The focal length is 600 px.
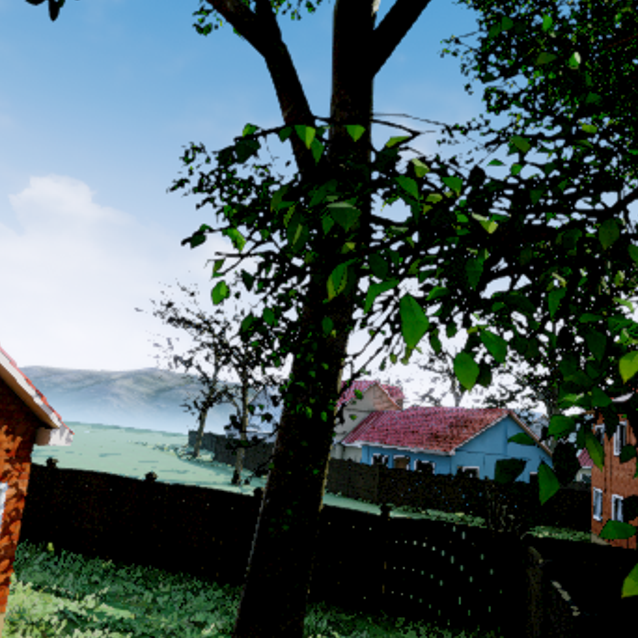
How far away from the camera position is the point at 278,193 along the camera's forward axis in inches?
82.2

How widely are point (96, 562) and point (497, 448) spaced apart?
3230 cm

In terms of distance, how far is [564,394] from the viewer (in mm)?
2440

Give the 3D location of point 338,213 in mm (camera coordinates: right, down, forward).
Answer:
(36, -211, 1215)

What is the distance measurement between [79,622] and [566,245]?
1233 cm

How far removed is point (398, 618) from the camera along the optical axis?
1418 centimetres

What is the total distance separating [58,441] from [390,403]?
51.6 m

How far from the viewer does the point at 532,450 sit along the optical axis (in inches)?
1722

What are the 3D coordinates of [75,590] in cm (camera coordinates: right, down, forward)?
(-559, 622, 1319)

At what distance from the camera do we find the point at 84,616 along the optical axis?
38.8 feet

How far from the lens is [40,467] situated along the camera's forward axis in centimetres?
1723

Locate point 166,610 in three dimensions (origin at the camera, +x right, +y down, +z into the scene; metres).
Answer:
(-3.37, 6.43, 12.79)

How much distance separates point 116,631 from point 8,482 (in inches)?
160

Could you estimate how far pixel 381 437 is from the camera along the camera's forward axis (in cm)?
4625

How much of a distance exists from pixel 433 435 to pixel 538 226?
37964 mm

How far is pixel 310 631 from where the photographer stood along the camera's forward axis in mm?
12460

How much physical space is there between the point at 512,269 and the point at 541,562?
8.20 m

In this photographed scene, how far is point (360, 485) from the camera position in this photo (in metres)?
39.1
